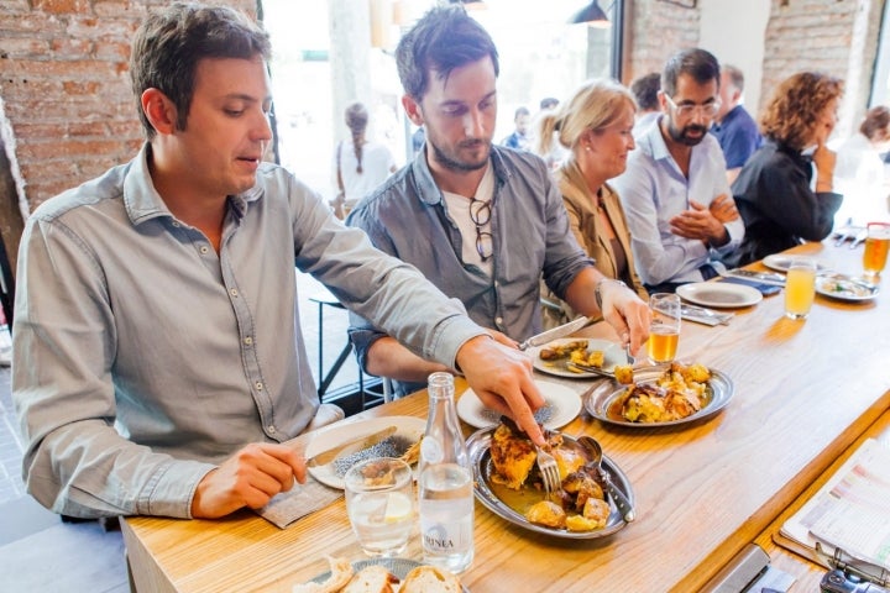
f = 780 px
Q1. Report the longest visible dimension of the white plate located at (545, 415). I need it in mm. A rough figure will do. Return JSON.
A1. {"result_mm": 195}

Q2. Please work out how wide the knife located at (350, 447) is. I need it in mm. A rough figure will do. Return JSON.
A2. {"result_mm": 18}

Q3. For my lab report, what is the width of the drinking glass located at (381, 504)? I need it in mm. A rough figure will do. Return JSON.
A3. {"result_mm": 80}

